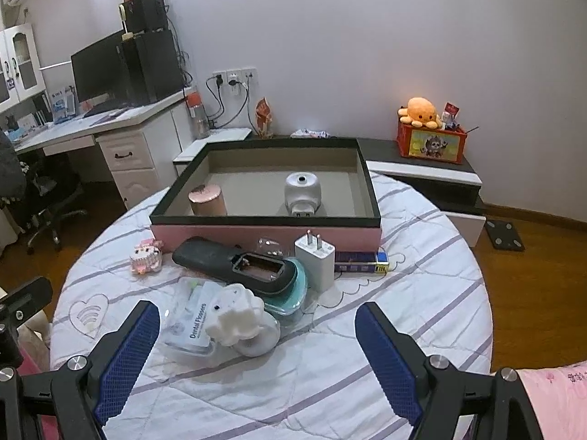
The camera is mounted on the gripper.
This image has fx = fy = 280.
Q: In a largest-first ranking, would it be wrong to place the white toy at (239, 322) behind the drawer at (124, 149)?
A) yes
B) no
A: B
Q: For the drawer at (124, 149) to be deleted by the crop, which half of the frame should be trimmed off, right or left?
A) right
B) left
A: B
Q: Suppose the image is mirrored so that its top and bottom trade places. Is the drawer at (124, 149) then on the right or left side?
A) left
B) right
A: A
